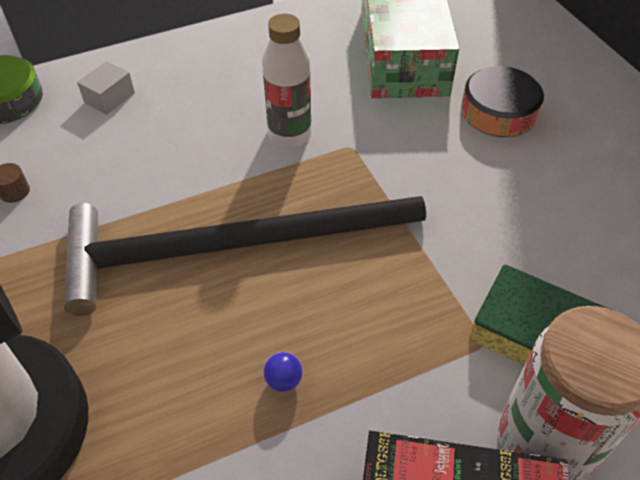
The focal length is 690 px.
Judging by the image, how wide do you think the block near x=106, y=87 is? Roughly is fine. Answer: Edge to edge, the block near x=106, y=87 spans 60 millimetres.
The can near x=502, y=101 width? Roughly is fine. Answer: The span of the can near x=502, y=101 from edge to edge is 80 millimetres.
What does the bottle near x=287, y=83 measure across? Roughly is fine. Answer: A gripper closing on the bottle near x=287, y=83 needs an opening of about 45 millimetres.
Estimate how far from the lens the block near x=106, y=87 is. Roughly is fine. Answer: From where the picture was taken, the block near x=106, y=87 is about 758 millimetres away.
How do the jar near x=576, y=390 and the bottle near x=287, y=83 compare, which is closer to the camera? Answer: Of the jar near x=576, y=390 and the bottle near x=287, y=83, the one in front from the camera's view is the jar.
